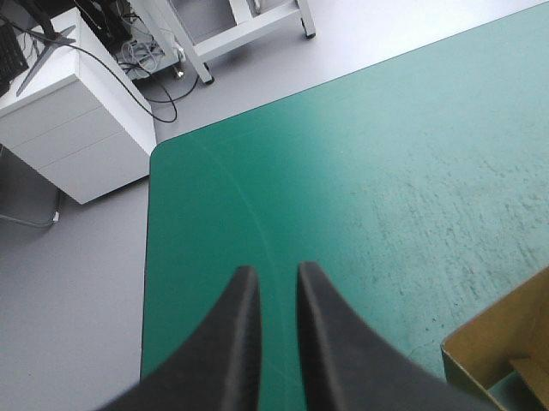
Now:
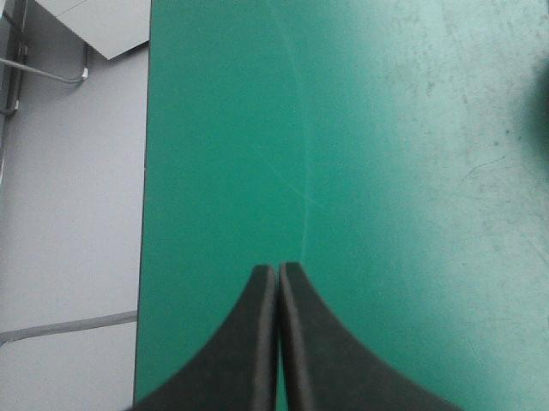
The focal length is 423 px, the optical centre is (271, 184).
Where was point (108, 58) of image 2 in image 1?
[81, 203]
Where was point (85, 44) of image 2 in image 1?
[58, 193]
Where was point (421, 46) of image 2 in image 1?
[366, 244]
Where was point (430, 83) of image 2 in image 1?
[376, 274]
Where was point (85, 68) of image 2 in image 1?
[56, 213]
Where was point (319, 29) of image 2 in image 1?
[289, 225]
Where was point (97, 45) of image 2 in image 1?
[71, 193]
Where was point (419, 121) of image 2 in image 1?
[371, 305]
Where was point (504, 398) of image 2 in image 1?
out of view
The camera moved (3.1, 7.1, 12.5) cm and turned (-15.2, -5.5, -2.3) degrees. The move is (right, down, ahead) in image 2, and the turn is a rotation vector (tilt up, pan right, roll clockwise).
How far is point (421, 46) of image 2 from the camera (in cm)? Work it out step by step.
Match in image 1: (366, 244)
Lens distortion: small
Corrected for the turn = (366, 244) rotated by (15.2, 5.5, 2.3) degrees = (409, 136)
Disparity in y = 136 - 46 = 90 px
Pixels from centre = 136 - 184 = -48 px
Depth = (focal length × move down - pixels from centre × move ahead) / disparity = (423 × 7.1 - (-48) × 12.5) / 90 = (3003.3 - (-600)) / 90 = 3603.3 / 90 = 40.0 cm
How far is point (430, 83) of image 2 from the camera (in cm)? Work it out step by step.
Match in image 1: (376, 274)
Lens distortion: small
Corrected for the turn = (376, 274) rotated by (15.2, 5.5, 2.3) degrees = (416, 166)
Disparity in y = 166 - 83 = 83 px
Pixels from centre = 166 - 184 = -18 px
Depth = (focal length × move down - pixels from centre × move ahead) / disparity = (423 × 7.1 - (-18) × 12.5) / 83 = (3003.3 - (-225)) / 83 = 3228.3 / 83 = 38.9 cm
